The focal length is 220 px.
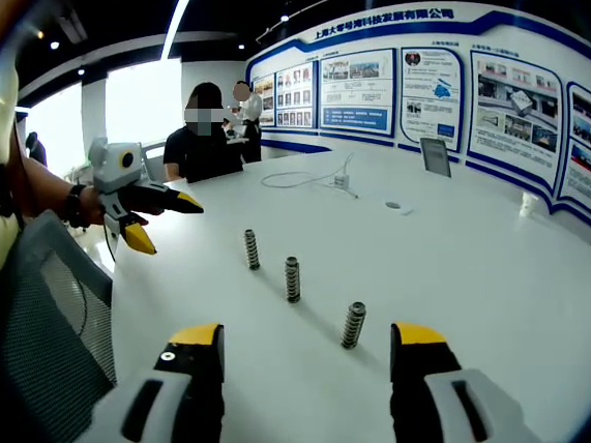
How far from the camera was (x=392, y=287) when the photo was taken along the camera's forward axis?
9.97 inches

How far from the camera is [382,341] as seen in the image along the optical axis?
18.4 centimetres

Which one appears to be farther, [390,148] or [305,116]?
[305,116]

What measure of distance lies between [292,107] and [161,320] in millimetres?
3660

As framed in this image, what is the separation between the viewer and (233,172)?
0.822m

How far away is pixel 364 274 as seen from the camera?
0.280 m

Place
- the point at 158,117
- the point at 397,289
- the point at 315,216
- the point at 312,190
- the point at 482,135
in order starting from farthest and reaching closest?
the point at 158,117, the point at 482,135, the point at 312,190, the point at 315,216, the point at 397,289

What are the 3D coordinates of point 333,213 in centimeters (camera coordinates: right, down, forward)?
(8.1, -1.7, 45.7)

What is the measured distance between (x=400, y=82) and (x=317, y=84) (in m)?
1.310

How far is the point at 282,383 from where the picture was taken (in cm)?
15.1

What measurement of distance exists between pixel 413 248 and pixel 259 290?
257 mm

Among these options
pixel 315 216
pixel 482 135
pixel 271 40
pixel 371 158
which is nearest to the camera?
pixel 315 216

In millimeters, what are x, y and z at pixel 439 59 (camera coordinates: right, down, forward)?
(1337, -1565, 1295)

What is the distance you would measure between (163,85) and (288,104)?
2.691 meters

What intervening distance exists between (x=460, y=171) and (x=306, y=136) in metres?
2.302

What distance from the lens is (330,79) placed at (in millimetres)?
2461

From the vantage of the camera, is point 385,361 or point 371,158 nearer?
point 385,361

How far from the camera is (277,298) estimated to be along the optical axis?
248mm

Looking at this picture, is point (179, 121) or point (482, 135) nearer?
point (482, 135)

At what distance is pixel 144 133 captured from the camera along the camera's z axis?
10.920 ft

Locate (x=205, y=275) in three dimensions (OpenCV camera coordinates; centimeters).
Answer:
(-12.7, 7.6, 28.2)

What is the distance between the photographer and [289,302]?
0.241m

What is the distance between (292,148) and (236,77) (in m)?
2.442
